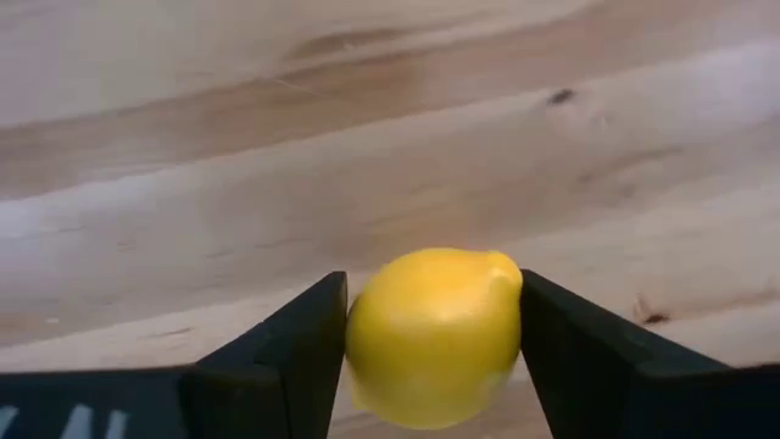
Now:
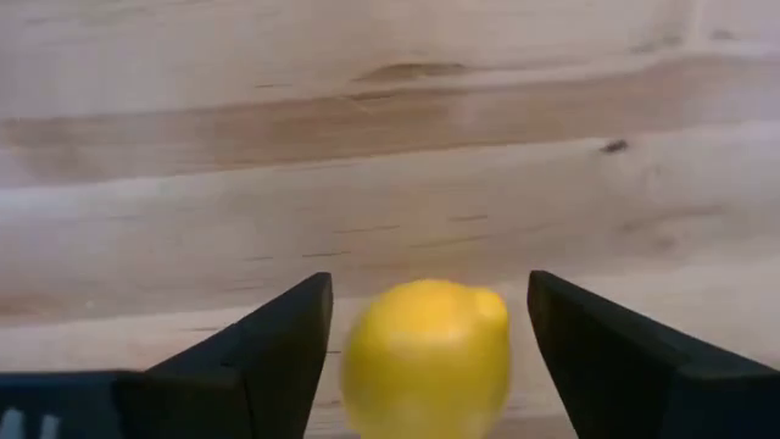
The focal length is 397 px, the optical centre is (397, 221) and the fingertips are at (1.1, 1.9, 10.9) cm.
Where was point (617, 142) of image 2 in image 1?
[562, 92]
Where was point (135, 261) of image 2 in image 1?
[96, 270]
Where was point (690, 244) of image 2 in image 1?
[650, 189]
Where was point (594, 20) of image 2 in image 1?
out of view
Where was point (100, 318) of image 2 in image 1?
[70, 333]
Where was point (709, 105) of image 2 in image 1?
[648, 42]
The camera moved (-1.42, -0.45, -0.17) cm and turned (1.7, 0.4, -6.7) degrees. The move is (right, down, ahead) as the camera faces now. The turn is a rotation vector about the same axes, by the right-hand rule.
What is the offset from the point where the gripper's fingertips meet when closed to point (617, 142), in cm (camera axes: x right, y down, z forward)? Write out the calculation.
Same point in image 1: (562, 92)
Lens distortion: small
Without the rotation = (562, 92) rotated by (-1.7, -0.4, 6.7) degrees = (570, 125)
Disparity in x = 570 − 617 = -47 px
Pixels from centre = 570 − 397 = 173 px
Depth = (focal length × move right − pixels from centre × move ahead) ÷ disparity = (397 × (-1.42) − 173 × (-0.17)) ÷ (-47) = (-563.74 − (-29.41)) ÷ (-47) = -534.33 ÷ (-47) = 11.4 cm
Right of the camera = (x − centre x) × depth ÷ focal length = (617 − 397) × 11.4 ÷ 397 = 6.3 cm
Down from the camera = (y − centre y) × depth ÷ focal length = (142 − 221) × 11.4 ÷ 397 = -2.3 cm
Offset = (right, down, depth) − fingertips = (6.3, -2.3, 11.4) − (1.1, 1.9, 10.9) = (5.2, -4.2, 0.5) cm
If I closed now, would that point be between the fingertips? no
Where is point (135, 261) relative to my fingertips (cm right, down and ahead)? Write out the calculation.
Same point in image 1: (96, 270)
Lens distortion: small
Without the rotation = (96, 270) rotated by (-1.7, -0.4, 6.7) degrees = (86, 246)
Disparity in x = 86 − 135 = -49 px
Pixels from centre = 86 − 397 = -311 px
Depth = (focal length × move right − pixels from centre × move ahead) ÷ disparity = (397 × (-1.42) − (-311) × (-0.17)) ÷ (-49) = (-563.74 − 52.87) ÷ (-49) = -616.61 ÷ (-49) = 12.6 cm
Right of the camera = (x − centre x) × depth ÷ focal length = (135 − 397) × 12.6 ÷ 397 = -8.3 cm
Down from the camera = (y − centre y) × depth ÷ focal length = (261 − 221) × 12.6 ÷ 397 = 1.3 cm
Offset = (right, down, depth) − fingertips = (-8.3, 1.3, 12.6) − (1.1, 1.9, 10.9) = (-9.4, -0.6, 1.7) cm
If I closed now, would that point be between the fingertips? no
